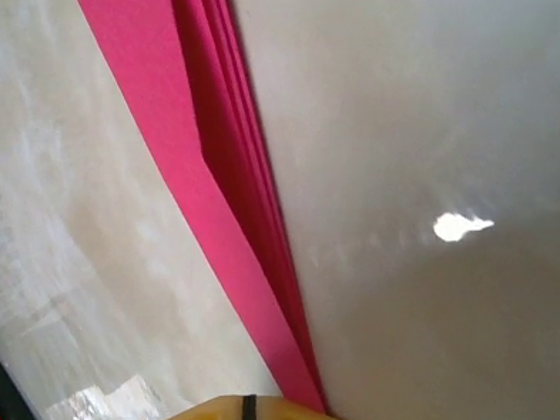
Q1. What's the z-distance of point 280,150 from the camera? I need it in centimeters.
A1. Approx. 7.3 cm

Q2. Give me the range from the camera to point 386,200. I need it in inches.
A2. Approx. 2.4 in

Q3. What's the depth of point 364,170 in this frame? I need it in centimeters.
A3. Approx. 6.3 cm

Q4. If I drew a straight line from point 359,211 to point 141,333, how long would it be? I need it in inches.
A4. Approx. 3.5 in

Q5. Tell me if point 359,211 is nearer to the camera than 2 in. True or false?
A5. False

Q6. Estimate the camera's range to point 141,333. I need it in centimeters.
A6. Approx. 13.7 cm

